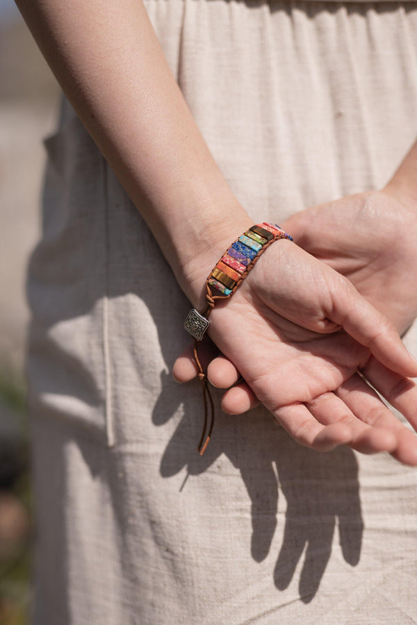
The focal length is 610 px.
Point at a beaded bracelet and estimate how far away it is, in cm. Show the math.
Location: (224, 290)
Edges: (199, 451), (253, 226)
Size in pixels = √((253 - 199)² + (451 - 226)²) = 231 px
Physical size ≈ 12.5 cm
Distance = focal length · physical size / size in pixels = 610 · 12.5 / 231 = 33.0 cm
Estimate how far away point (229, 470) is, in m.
0.337
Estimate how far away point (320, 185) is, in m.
0.368
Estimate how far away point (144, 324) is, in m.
0.358
